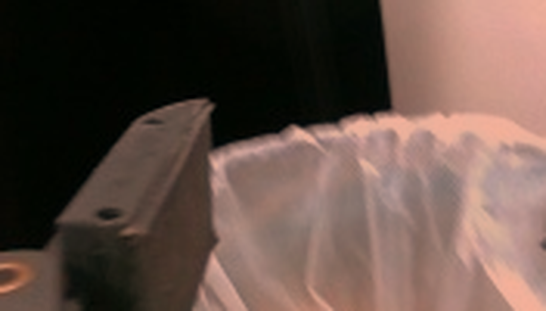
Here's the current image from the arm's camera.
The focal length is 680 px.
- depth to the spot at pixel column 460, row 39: 1.64m
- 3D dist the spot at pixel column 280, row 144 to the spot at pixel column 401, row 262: 0.09m
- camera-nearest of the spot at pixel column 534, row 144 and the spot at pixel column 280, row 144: the spot at pixel column 534, row 144
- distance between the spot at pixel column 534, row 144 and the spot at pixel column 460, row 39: 1.41m
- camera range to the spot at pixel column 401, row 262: 0.36m
